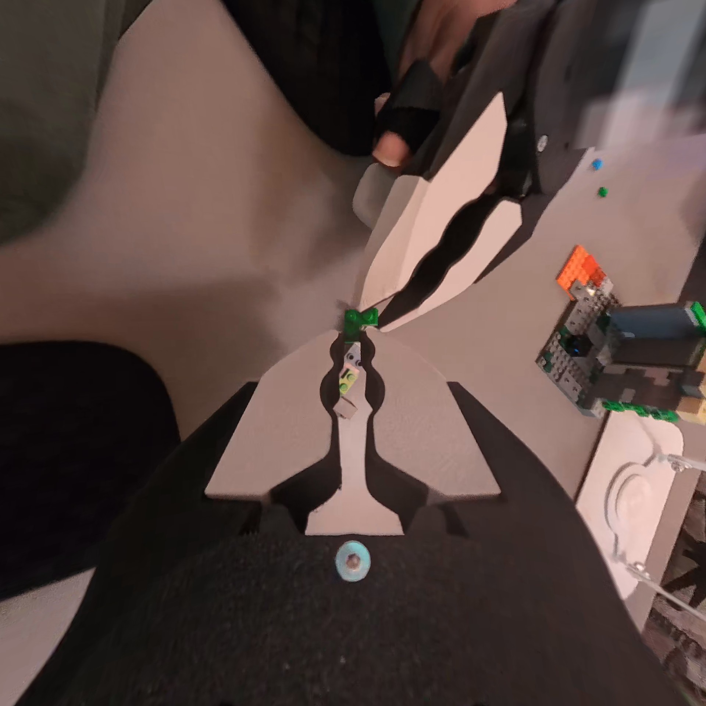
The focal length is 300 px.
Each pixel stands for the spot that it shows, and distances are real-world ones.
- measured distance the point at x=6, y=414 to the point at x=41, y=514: 53 millimeters
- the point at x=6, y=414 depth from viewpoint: 143 millimeters
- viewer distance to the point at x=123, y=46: 168 millimeters
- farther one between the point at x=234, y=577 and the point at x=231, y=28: the point at x=231, y=28
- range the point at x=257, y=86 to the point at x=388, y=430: 237 millimeters
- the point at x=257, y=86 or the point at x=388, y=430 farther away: the point at x=257, y=86
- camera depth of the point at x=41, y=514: 150 millimeters
